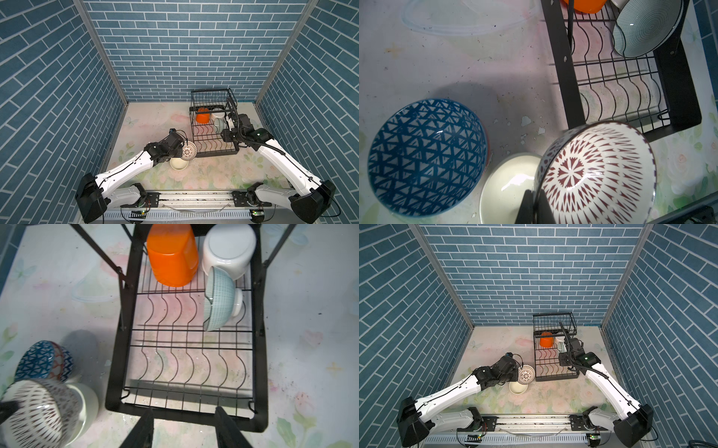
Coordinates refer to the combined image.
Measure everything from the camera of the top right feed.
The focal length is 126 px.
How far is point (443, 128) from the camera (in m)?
0.178
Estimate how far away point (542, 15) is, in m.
0.267
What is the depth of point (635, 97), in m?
0.302
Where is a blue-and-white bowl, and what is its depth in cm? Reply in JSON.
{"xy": [424, 157], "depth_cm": 16.9}
